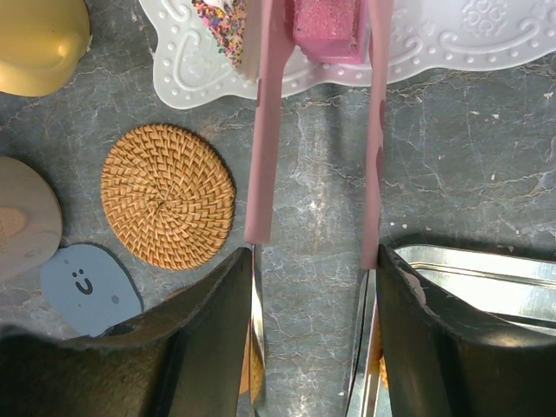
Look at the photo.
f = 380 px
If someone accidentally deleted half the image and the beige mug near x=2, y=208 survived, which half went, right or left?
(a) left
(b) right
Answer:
(b) right
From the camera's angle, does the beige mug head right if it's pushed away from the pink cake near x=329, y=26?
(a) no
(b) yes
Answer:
(a) no
